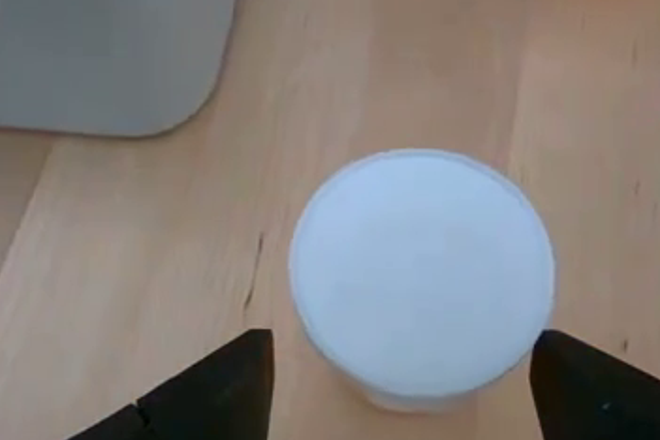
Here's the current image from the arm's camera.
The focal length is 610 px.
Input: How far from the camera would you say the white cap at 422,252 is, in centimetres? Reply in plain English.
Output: Along the camera's viewing axis, the white cap at 422,252 is 10.6 cm out.
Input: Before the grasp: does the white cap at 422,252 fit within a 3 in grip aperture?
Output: Yes.
